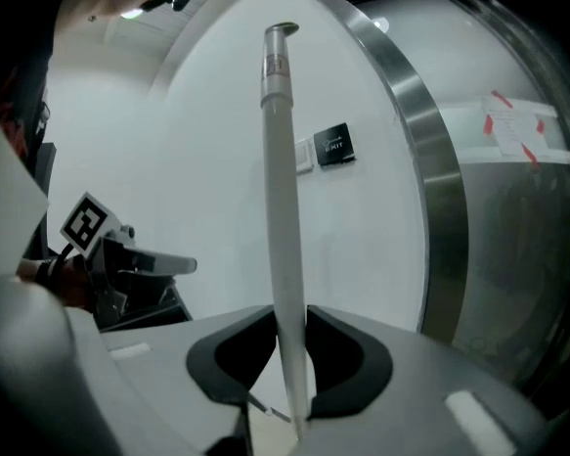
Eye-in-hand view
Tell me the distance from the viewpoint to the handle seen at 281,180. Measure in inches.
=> Close to 3 inches.
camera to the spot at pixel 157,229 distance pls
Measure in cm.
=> That's 156 centimeters.
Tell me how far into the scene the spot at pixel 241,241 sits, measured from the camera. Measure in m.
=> Looks like 0.53 meters.
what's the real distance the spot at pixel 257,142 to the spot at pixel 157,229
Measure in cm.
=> It's about 189 centimeters.
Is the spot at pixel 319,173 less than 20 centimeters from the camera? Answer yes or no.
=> No.
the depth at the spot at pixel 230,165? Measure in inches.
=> Somewhere near 22 inches.
